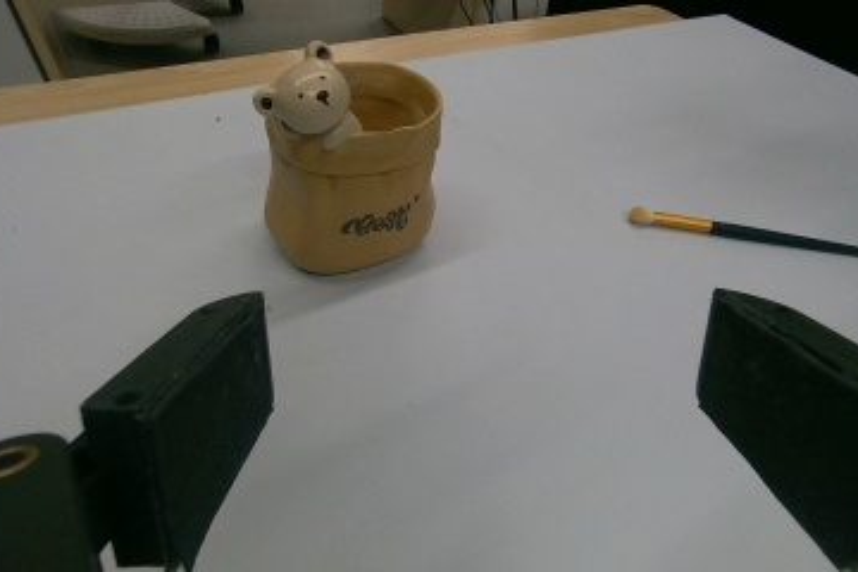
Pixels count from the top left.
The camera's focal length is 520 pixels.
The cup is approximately 0.073 meters in width.
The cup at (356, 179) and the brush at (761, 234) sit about 0.248 meters from each other.
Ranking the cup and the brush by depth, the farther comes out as the brush.
